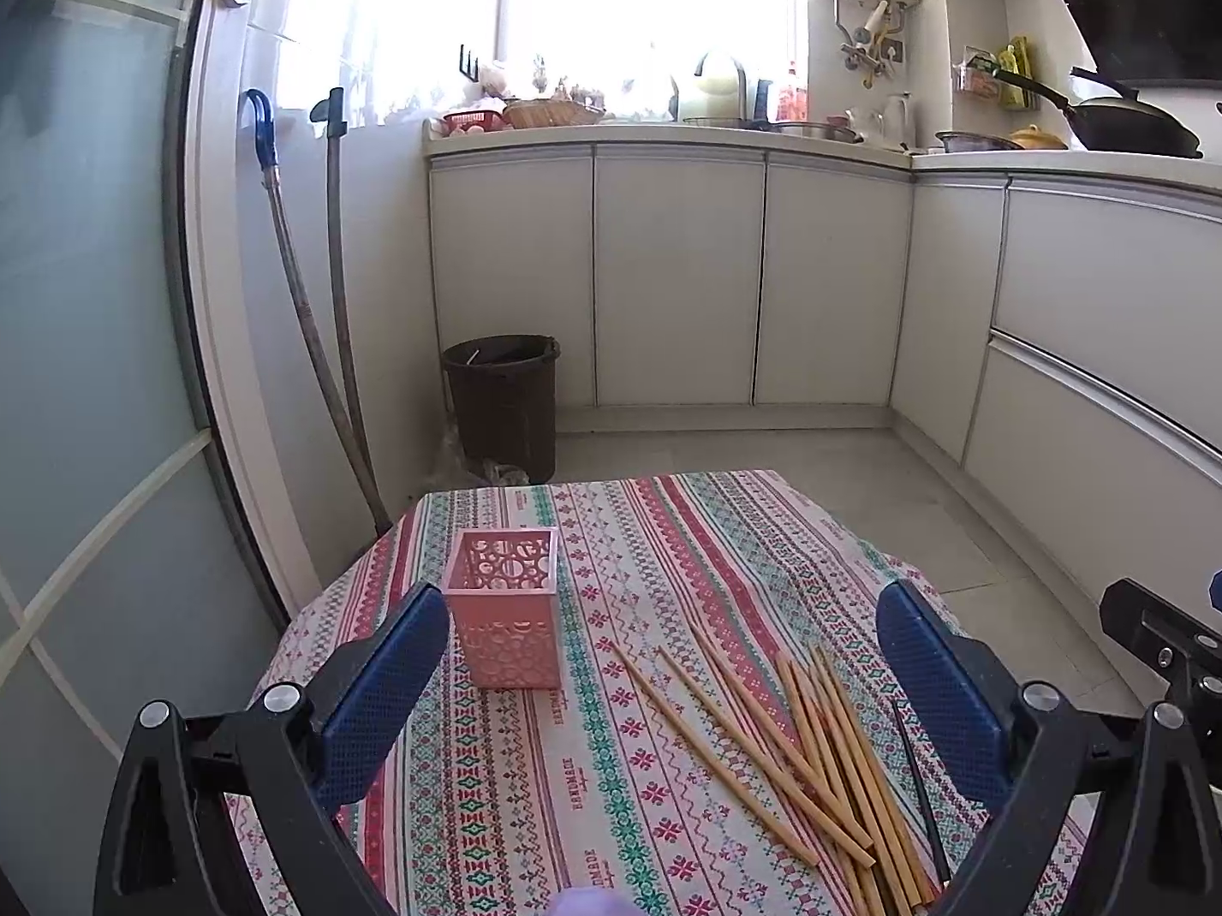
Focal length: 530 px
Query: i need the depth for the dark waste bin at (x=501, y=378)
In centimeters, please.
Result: 100.0
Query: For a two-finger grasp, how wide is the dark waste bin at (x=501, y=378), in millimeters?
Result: 215
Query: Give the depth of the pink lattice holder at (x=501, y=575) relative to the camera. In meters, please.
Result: 0.388
